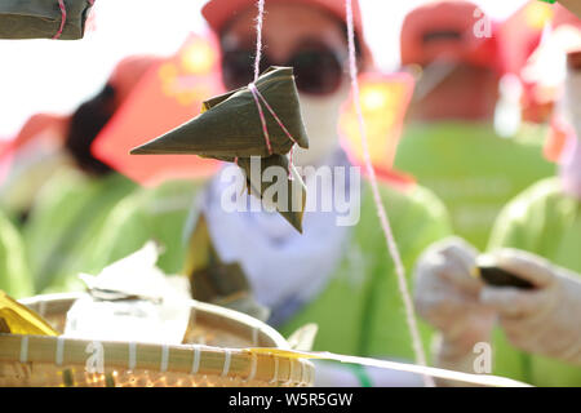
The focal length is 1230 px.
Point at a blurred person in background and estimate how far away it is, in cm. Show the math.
Location: (79, 190)
Opposite edges: (43, 291), (125, 58)
Apparent span = sqrt((125 - 43)^2 + (291 - 58)^2) = 247 px
Real span ≈ 39.2 cm
Distance = focal length * real span / apparent span = 1230 * 39.2 / 247 = 195.2 cm
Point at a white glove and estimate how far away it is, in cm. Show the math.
Location: (452, 303)
Opposite edges: (443, 240), (457, 385)
Apparent span = sqrt((457 - 443)^2 + (385 - 240)^2) = 146 px
Real span ≈ 16.4 cm
Distance = focal length * real span / apparent span = 1230 * 16.4 / 146 = 138.2 cm
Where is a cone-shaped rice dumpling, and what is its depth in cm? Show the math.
Location: (248, 137)
Opposite edges: (194, 118), (307, 147)
Apparent span = sqrt((307 - 194)^2 + (147 - 118)^2) = 117 px
Real span ≈ 8.1 cm
Distance = focal length * real span / apparent span = 1230 * 8.1 / 117 = 85.2 cm
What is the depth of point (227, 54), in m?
1.30
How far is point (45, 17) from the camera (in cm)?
85.6
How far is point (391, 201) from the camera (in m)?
1.47
